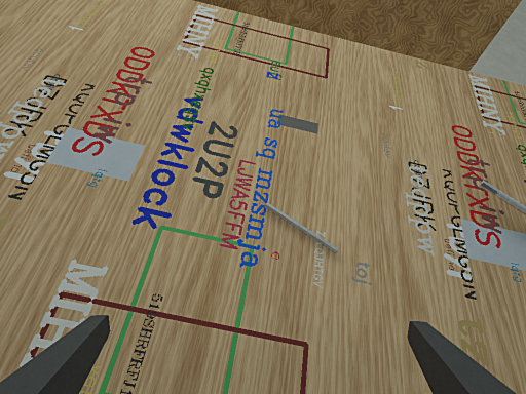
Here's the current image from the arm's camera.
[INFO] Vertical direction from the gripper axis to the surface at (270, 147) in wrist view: up
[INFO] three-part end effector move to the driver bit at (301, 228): right: 0.8 inches, then up: 0.0 inches, then forward: 3.3 inches
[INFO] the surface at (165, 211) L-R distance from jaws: left: 1.9 inches
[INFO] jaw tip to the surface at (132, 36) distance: 9.2 inches
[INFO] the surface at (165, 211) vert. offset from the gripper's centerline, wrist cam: up: 0.4 inches
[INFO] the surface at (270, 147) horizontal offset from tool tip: right: 0.2 inches
